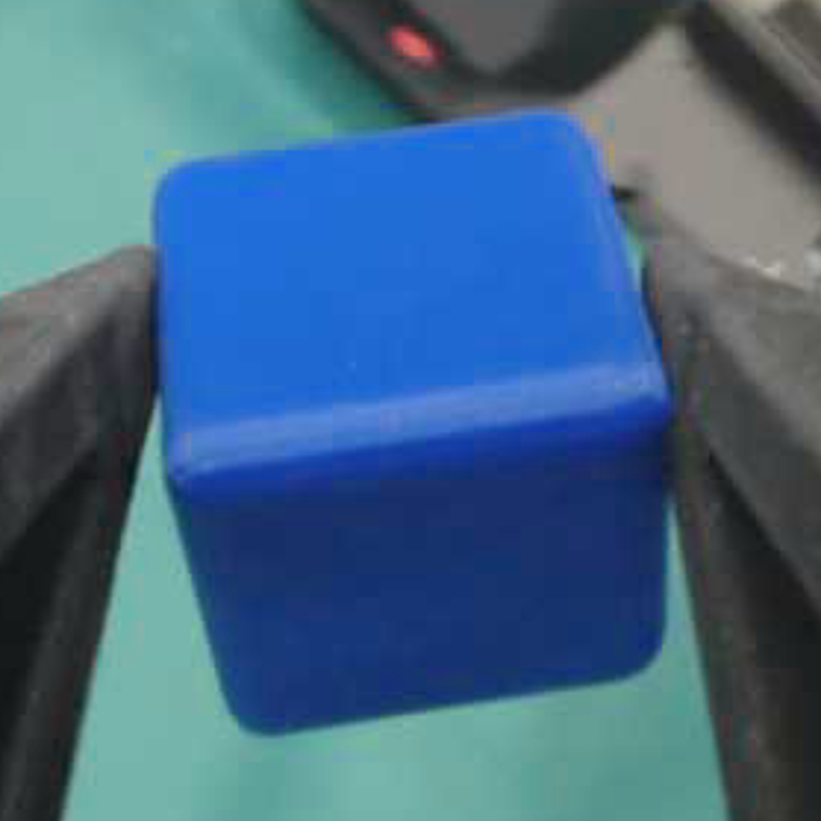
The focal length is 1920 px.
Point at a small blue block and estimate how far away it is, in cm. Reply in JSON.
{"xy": [416, 389], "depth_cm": 14.2}
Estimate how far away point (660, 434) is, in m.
0.142
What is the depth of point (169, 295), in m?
0.151
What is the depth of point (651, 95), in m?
0.711
